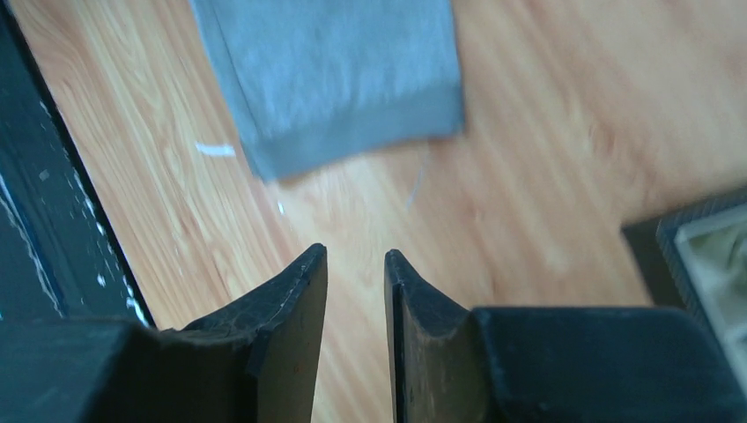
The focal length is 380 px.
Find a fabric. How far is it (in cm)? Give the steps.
Position in the image: (338, 74)
Opposite edges: (222, 91), (457, 58)
Apparent size = sqrt((457 - 222)^2 + (91 - 58)^2) = 237 px
Physical size ≈ 17.7 cm
Distance = focal length * physical size / apparent size = 380 * 17.7 / 237 = 28.4 cm
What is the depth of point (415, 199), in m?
0.271
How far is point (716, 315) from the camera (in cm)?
19.9
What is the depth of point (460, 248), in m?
0.266
